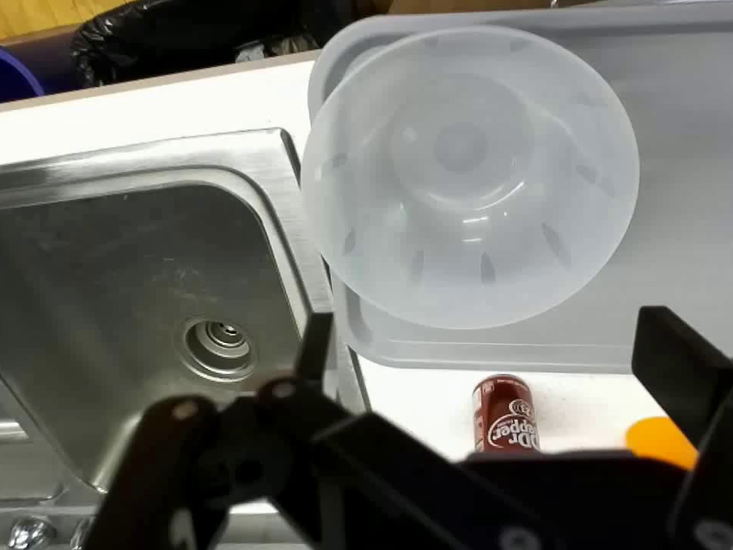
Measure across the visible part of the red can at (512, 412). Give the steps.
True size ≈ 5.3 cm
Edge pixels: (474, 414), (533, 411)
Apparent size = √((533 − 474)² + (414 − 411)²) = 59 px
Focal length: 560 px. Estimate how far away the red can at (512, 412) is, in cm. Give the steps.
Distance from the camera = focal length × true size ÷ apparent size = 560 × 5.3 ÷ 59 = 50.3 cm
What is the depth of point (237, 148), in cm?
42.8
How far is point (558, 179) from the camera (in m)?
0.398
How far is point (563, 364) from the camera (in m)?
0.502
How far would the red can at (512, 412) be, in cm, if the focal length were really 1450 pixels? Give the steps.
Distance from the camera = focal length × true size ÷ apparent size = 1450 × 5.3 ÷ 59 = 130.3 cm
